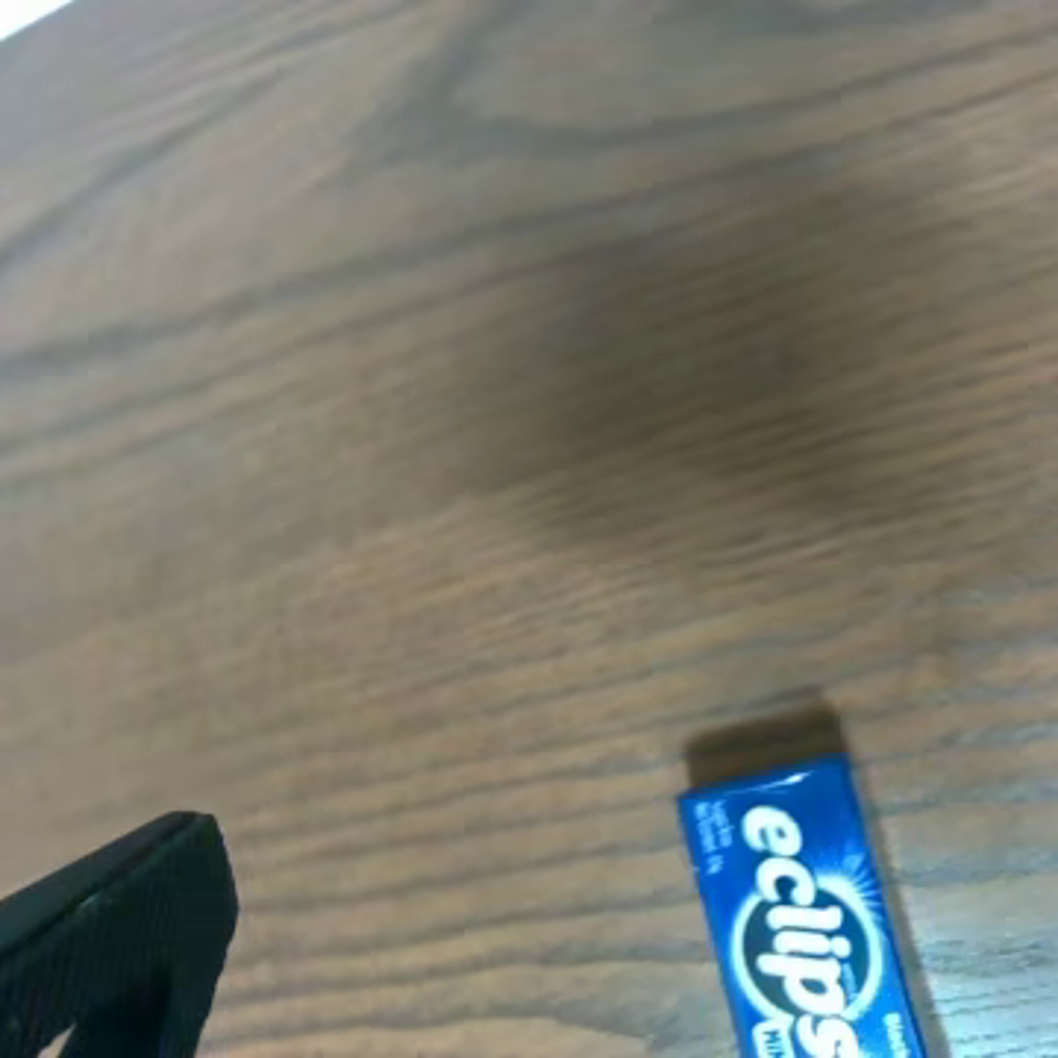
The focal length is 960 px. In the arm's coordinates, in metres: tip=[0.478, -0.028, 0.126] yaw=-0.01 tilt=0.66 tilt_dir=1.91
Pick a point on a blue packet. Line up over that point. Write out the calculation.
Blue packet: at (774, 824)
Where the gripper would land: (786, 771)
Gap right in the image ~ -0.003 m
Gap up in the image ~ -0.011 m
Image right, in the arm's axes = (cos(yaw), sin(yaw)) = (cos(-0.01), sin(-0.01)) = (1.000, -0.010)
Image up, in the arm's axes = (-sin(yaw), cos(yaw)) = (0.010, 1.000)
Move = gap right * image right + gap up * image up = -0.003 * (1.000, -0.010) + (-0.011) * (0.010, 1.000) = (-0.003, -0.011) m
New position = tip + move = (0.478, -0.028) + (-0.003, -0.011) = (0.475, -0.039) m
Length of the move = sqrt((-0.003)**2 + (-0.011)**2) = 0.011 m
Lined up before moving (within 0.02 m)? 0.011 < 0.02, so yes
